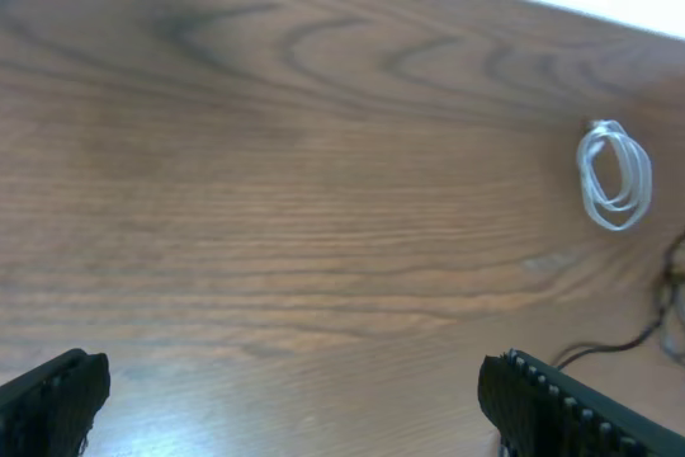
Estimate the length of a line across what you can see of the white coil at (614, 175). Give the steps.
Real size ≈ 14.0 cm
Edge pixels: (614, 121), (614, 230)
Apparent size = 230 - 121 = 109 px
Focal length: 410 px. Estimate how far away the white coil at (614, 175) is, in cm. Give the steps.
Distance from the camera = focal length * real size / apparent size = 410 * 14.0 / 109 = 52.7 cm
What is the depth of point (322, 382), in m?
0.33
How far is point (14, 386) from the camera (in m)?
0.07
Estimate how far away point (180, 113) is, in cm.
30.4
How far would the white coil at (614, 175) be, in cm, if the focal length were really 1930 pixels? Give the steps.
Distance from the camera = focal length * real size / apparent size = 1930 * 14.0 / 109 = 247.9 cm
